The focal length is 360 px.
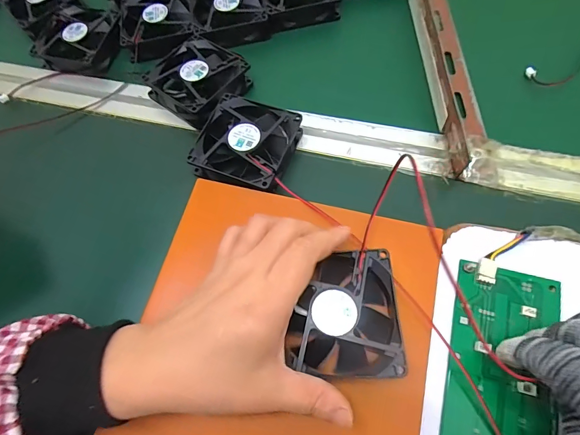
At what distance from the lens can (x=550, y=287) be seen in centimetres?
26.1

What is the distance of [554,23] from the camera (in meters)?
0.483

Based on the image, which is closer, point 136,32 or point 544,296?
point 544,296

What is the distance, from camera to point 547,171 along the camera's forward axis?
0.313 meters

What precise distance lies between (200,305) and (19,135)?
0.289 meters

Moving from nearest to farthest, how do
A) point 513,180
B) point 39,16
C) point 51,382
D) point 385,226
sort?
point 51,382, point 385,226, point 513,180, point 39,16

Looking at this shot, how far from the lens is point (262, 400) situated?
205mm

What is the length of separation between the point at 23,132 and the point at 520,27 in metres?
0.618

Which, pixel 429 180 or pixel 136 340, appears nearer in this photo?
pixel 136 340

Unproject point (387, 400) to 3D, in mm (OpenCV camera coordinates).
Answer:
(62, 119, 239)

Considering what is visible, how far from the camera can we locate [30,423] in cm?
18.7

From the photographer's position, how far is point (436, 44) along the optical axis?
0.343 meters

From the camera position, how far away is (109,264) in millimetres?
488

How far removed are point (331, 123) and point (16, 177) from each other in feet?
1.046

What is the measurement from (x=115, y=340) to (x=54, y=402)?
4.5 centimetres

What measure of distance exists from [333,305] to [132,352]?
0.124m

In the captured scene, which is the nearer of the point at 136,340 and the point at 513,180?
the point at 136,340

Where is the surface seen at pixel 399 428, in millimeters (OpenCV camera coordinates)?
(68, 133, 232)

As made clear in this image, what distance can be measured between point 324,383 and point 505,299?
0.465 ft

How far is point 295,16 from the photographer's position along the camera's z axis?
389 millimetres

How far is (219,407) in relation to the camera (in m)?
0.198

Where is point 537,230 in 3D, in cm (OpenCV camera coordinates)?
(17.6, 0.9, 27.0)

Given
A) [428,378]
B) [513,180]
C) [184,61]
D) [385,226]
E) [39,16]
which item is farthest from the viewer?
[39,16]
